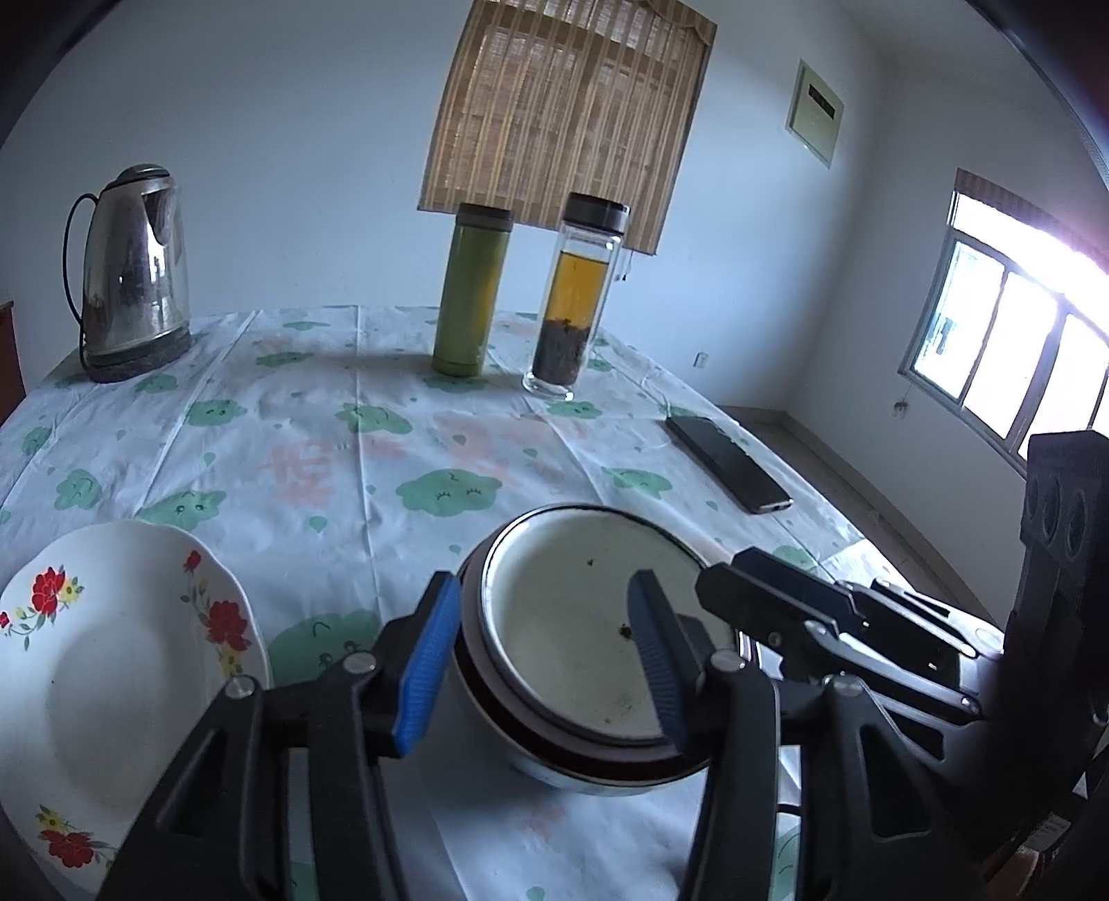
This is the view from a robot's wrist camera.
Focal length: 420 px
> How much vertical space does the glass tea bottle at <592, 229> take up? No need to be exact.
It's 20cm tall.
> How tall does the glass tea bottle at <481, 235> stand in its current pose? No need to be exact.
It stands 17cm high.
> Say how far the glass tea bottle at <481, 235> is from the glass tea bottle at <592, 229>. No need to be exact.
~11cm
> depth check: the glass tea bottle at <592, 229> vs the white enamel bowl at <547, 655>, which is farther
That would be the glass tea bottle.
